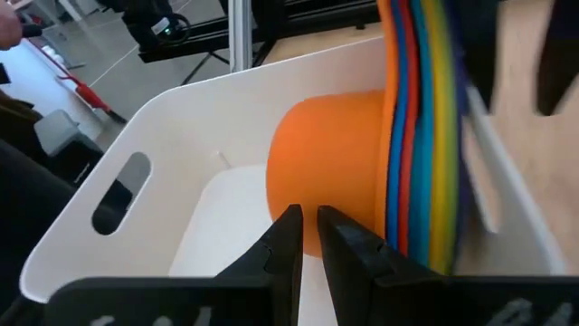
To line the gripper up with the orange bowl located at (336, 172) in its own frame, it must move 1.5 cm up.
Compared with the fingertips, the white tub located at (182, 154) sits off to the side by 8.9 cm left.
Laterally, the orange bowl located at (336, 172) lies away from the gripper tips by 0.8 cm right.
